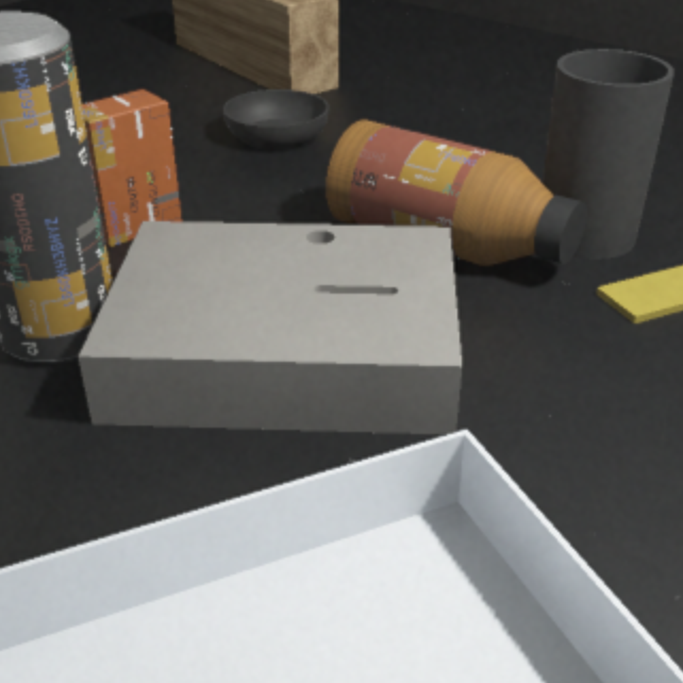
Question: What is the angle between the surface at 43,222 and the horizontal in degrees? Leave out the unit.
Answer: 90

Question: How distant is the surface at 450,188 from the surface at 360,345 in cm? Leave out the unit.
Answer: 12.8

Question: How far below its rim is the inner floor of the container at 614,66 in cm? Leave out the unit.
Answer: 8.1

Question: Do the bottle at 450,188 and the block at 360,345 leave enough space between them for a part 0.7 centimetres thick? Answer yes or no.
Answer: yes

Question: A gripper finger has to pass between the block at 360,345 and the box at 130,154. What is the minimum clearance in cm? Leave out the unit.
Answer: 4.5

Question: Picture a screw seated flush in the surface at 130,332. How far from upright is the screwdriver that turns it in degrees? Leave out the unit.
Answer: 0

